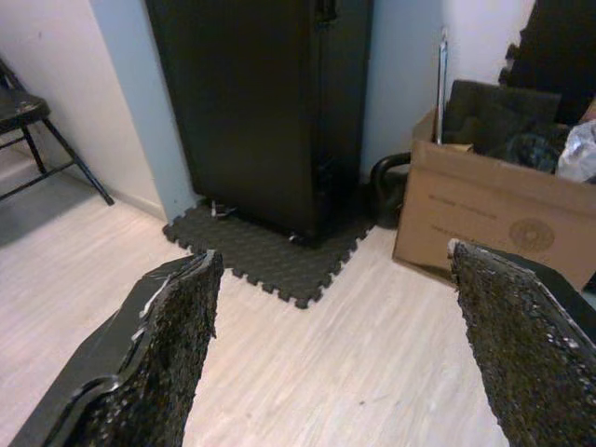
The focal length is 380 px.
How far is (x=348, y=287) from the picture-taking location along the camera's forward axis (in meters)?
1.016

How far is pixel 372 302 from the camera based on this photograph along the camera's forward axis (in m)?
0.980

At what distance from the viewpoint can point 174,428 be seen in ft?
0.255

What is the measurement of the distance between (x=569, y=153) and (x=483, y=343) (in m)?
0.840

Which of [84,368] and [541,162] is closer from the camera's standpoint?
[84,368]

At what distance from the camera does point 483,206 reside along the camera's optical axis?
83.3 cm

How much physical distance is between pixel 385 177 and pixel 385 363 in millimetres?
499

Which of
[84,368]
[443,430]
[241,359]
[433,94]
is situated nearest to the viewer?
[84,368]

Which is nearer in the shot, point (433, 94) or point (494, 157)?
point (494, 157)

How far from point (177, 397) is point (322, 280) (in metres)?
0.952

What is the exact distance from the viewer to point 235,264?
3.546 ft

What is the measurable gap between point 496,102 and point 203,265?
3.026ft

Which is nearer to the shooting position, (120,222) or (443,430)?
(443,430)

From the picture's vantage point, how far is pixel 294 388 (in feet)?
2.708

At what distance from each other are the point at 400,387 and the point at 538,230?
439 millimetres

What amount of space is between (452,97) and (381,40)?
259mm

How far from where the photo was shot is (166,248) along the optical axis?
1152 millimetres

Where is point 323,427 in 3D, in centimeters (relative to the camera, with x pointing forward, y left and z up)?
(76.6, -4.7, -41.0)

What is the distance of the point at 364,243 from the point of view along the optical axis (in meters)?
1.125

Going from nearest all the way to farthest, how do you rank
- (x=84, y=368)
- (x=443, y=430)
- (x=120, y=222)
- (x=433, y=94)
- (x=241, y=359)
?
1. (x=84, y=368)
2. (x=443, y=430)
3. (x=241, y=359)
4. (x=433, y=94)
5. (x=120, y=222)

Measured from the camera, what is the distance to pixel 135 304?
7.3 cm

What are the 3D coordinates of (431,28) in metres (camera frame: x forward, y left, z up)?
(0.928, -0.318, 0.471)

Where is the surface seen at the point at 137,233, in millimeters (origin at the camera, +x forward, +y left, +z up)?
(1212, 514, -34)
